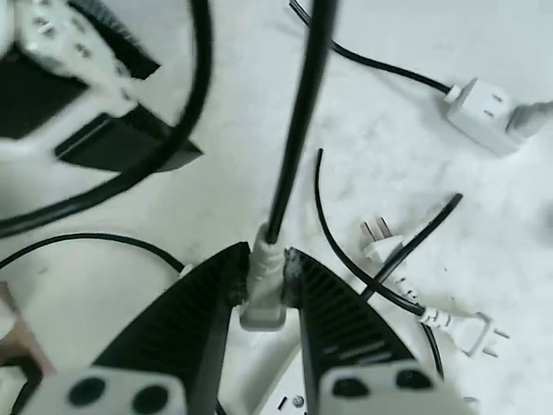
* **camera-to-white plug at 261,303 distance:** 0.125 metres
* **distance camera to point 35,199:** 0.231 metres
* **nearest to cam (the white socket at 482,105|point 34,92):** Point 34,92
